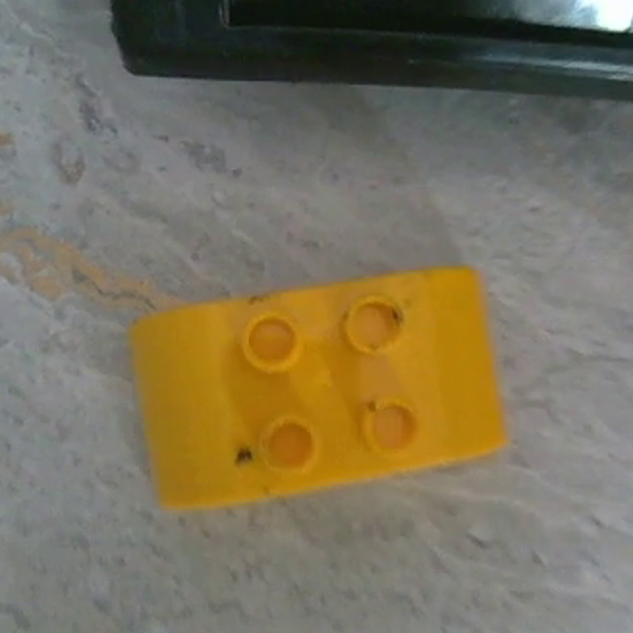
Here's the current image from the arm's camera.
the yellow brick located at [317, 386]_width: 3 cm.
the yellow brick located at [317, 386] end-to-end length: 6 cm.
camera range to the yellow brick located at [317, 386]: 12 cm.
